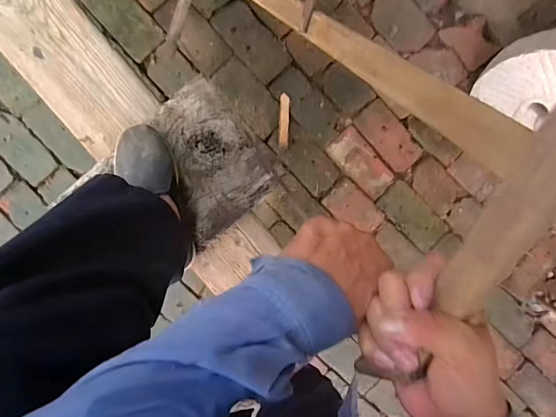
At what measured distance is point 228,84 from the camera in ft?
4.05

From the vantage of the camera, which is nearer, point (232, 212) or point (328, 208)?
point (232, 212)

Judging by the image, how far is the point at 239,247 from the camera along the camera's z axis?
31.33 inches

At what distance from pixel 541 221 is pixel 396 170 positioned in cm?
107.9

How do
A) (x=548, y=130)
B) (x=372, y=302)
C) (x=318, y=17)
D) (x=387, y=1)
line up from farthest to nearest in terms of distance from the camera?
(x=387, y=1) → (x=318, y=17) → (x=372, y=302) → (x=548, y=130)

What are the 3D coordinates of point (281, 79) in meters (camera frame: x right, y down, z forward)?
(0.010, -0.383, 1.243)

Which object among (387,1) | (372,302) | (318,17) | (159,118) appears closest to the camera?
(372,302)

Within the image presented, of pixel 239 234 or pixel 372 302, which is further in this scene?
pixel 239 234

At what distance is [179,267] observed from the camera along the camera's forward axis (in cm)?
62.3

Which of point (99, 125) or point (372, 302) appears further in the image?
point (99, 125)

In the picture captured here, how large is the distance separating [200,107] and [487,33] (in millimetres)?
909

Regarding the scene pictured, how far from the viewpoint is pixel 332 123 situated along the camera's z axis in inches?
50.26

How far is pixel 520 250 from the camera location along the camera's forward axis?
26.3cm

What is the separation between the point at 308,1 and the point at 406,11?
0.87 metres

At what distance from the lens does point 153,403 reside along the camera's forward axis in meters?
0.24

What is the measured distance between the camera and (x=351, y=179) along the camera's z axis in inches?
51.32

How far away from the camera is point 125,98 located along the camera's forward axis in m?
0.75

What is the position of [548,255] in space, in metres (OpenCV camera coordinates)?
(0.896, 0.157, 1.391)

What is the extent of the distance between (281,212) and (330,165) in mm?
208

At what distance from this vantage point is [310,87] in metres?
1.25

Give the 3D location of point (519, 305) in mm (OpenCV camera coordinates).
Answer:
(819, 330, 1424)

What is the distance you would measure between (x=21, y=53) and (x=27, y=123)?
555 millimetres

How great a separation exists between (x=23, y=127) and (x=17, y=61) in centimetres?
55.9
